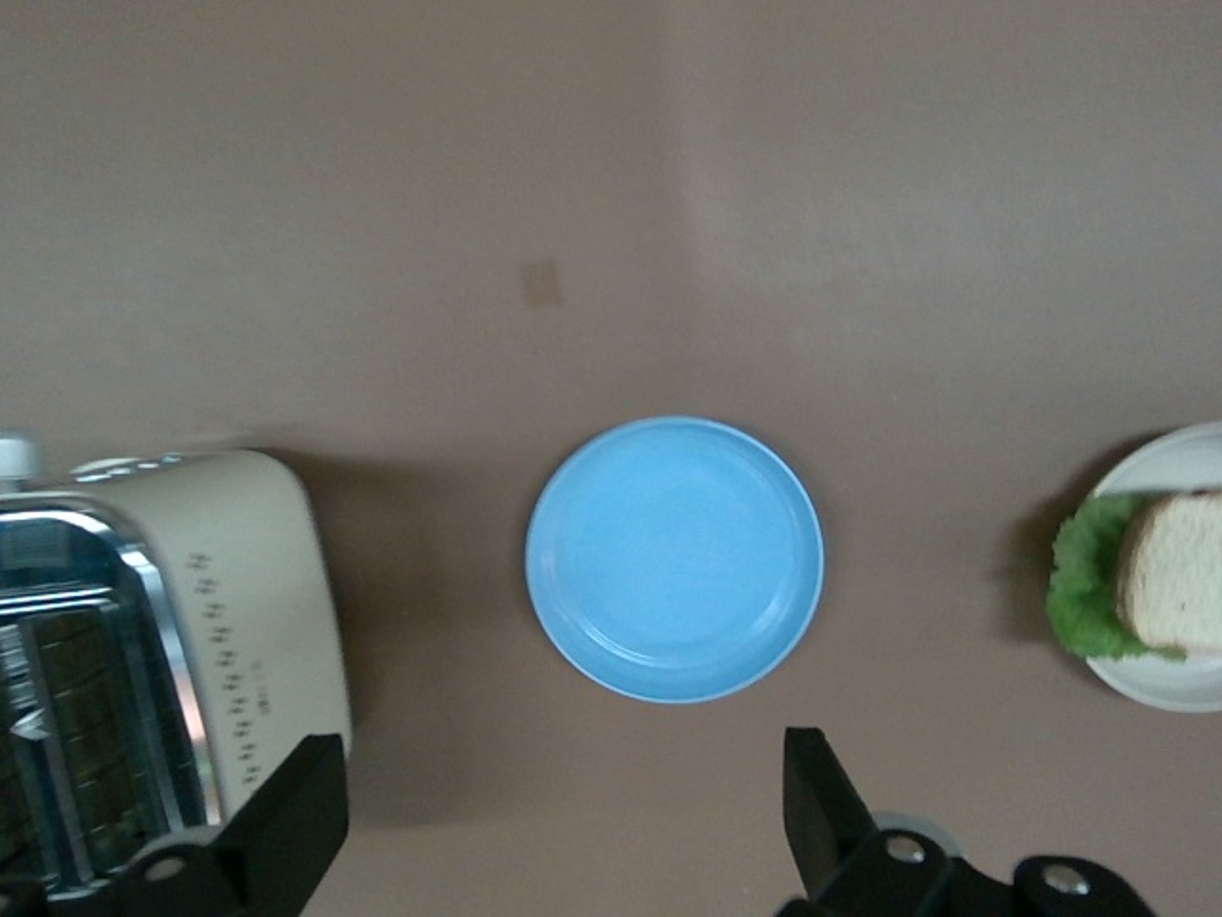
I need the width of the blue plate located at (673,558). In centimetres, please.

About 20.2cm.

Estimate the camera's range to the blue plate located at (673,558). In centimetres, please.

About 51.3cm.

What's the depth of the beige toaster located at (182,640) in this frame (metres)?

It's roughly 0.349m from the lens.

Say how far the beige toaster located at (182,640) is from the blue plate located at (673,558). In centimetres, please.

Somewhere around 29.6cm.

